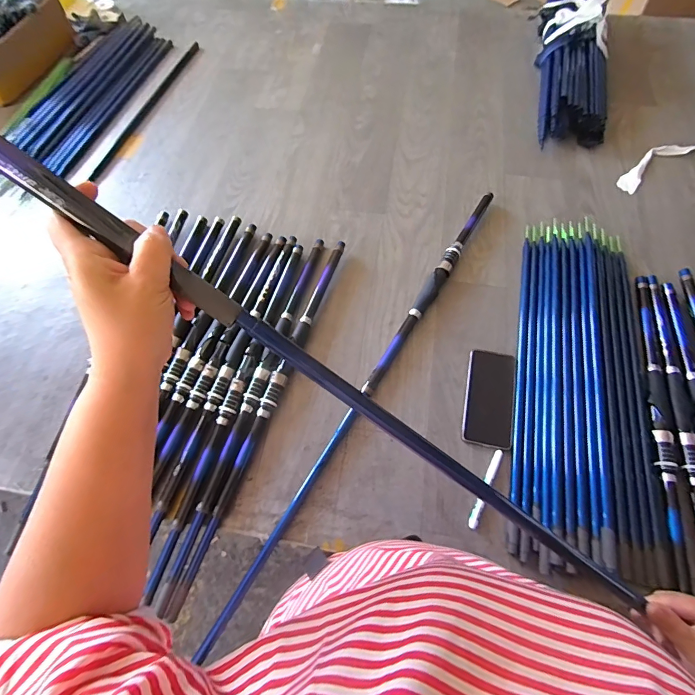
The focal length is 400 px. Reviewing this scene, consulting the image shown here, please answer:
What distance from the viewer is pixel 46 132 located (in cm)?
101.1

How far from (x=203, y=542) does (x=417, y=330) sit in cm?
46.8

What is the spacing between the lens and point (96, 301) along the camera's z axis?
242 mm

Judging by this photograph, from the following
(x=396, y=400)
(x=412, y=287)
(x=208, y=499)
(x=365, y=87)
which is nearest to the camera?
(x=208, y=499)

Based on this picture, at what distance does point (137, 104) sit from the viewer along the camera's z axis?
1.037 meters

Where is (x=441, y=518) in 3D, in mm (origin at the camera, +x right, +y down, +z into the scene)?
(135, 246, 569)

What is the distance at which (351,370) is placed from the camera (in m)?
0.672

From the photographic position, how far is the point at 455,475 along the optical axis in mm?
324

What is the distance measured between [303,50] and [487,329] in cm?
94.6

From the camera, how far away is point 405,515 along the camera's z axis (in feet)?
1.870

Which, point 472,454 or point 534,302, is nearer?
point 472,454

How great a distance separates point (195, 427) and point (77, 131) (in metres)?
0.878

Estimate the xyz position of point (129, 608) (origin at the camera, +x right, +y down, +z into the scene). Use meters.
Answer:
(-0.153, 0.183, 0.278)

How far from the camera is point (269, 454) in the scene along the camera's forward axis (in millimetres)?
615

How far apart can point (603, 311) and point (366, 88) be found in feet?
2.568

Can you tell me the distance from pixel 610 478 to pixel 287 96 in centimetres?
105.6

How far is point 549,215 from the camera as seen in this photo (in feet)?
2.678

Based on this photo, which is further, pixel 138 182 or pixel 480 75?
pixel 480 75

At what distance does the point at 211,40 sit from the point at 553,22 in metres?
0.927

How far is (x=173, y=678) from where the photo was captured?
0.218 meters

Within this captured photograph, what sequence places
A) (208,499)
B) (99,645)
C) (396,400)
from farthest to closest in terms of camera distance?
(396,400) > (208,499) > (99,645)

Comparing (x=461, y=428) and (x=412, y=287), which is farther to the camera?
(x=412, y=287)

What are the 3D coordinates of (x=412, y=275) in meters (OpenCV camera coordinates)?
(0.125, -0.138, 0.760)
